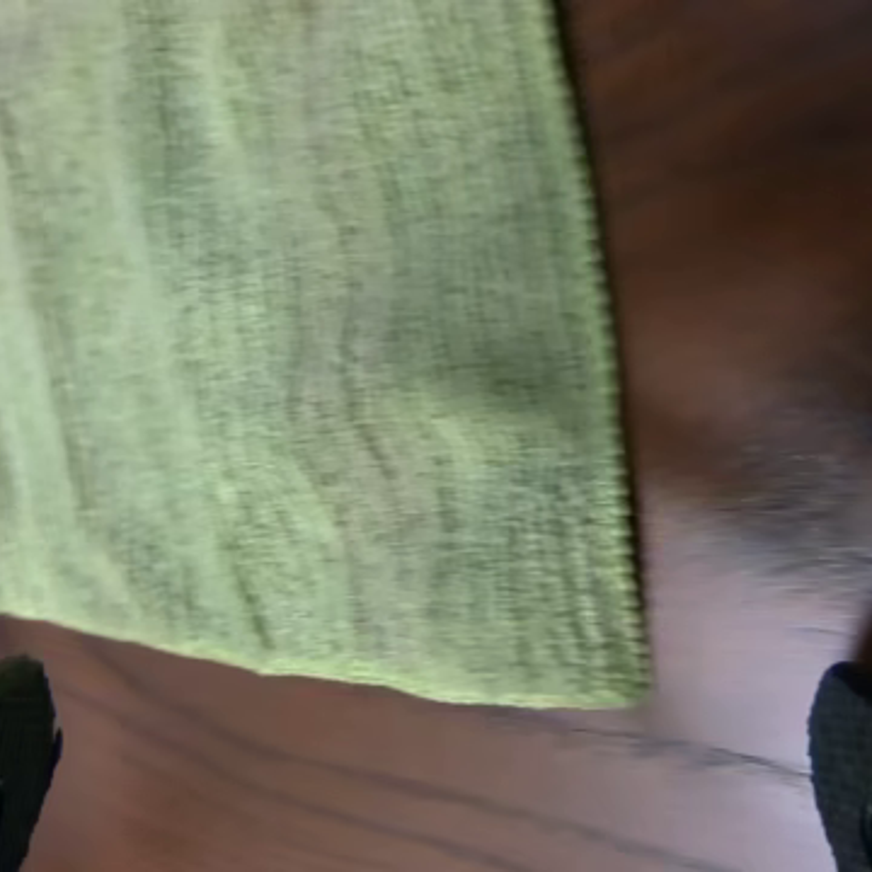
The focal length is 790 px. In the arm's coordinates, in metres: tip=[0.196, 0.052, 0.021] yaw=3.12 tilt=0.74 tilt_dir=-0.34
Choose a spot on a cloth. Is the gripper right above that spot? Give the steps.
Cloth: at (241, 204)
Where the gripper would land: (569, 626)
Gap right in the picture ≈ -0.082 m
Gap up in the picture ≈ 0.065 m
Picture right, in the arm's axes = (cos(yaw), sin(yaw)) = (cos(3.12), sin(3.12)) = (-1.000, 0.022)
Picture up, in the arm's axes = (-sin(yaw), cos(yaw)) = (-0.022, -1.000)
Move = gap right * picture right + gap up * picture up = -0.082 * (-1.000, 0.022) + 0.065 * (-0.022, -1.000) = (0.081, -0.067) m
New position = tip + move = (0.196, 0.052) + (0.081, -0.067) = (0.277, -0.015) m
Distance to move = sqrt(0.081^2 + (-0.067)^2) = 0.105 m
Lined up (within 0.02 m)? 0.105 >= 0.02, so no
